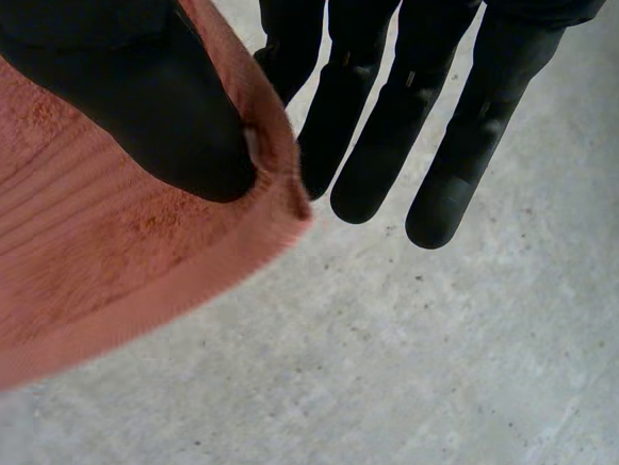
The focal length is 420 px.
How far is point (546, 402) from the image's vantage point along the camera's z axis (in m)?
0.84

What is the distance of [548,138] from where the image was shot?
2.866 ft

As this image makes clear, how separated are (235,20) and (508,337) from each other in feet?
2.39

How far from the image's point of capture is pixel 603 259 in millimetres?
930

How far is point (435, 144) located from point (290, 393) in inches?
19.08

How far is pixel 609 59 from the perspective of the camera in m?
0.97

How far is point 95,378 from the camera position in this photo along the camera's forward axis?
511 mm

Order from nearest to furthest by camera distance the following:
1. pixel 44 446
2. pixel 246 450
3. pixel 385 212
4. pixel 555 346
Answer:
pixel 44 446
pixel 246 450
pixel 385 212
pixel 555 346

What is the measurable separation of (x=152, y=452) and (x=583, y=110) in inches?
41.33

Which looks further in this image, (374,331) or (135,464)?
(374,331)

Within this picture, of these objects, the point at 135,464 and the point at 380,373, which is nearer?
the point at 135,464

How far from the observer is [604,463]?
2.951 ft

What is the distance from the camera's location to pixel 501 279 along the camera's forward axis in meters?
0.80

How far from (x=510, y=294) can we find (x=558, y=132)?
0.37 m

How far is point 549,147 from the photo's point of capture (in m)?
0.87

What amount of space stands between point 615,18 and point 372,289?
35.36 inches

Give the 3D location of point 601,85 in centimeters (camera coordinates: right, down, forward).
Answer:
(66.0, -33.1, 95.4)

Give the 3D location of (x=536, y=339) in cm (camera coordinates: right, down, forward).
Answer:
(45.0, 21.2, 83.2)

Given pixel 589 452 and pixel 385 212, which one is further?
pixel 589 452

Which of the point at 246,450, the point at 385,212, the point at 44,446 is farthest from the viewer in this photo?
the point at 385,212

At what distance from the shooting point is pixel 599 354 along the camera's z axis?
907 mm

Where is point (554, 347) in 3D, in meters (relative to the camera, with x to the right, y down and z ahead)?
(0.498, 0.233, 0.853)

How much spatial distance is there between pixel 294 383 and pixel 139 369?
220 mm
